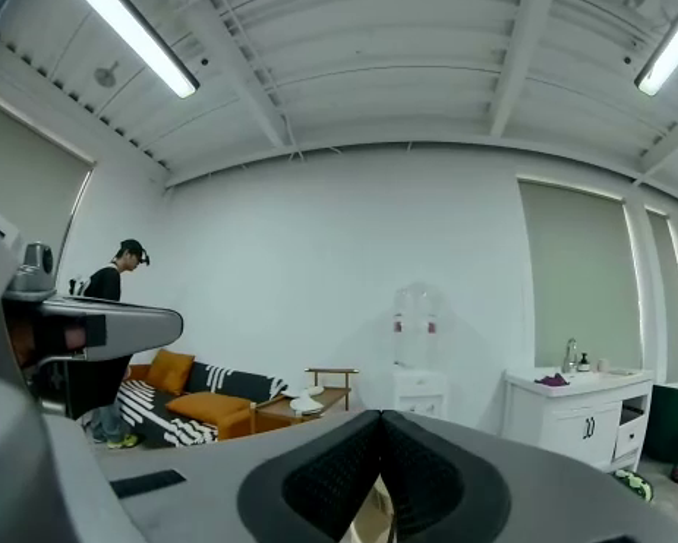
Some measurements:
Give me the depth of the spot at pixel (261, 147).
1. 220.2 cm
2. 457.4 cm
1. 220.2 cm
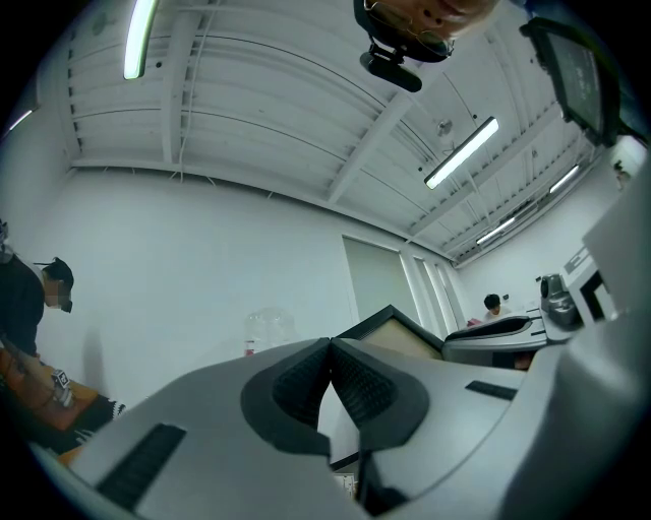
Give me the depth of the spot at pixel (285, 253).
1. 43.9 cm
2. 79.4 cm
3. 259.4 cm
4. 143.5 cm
4. 143.5 cm
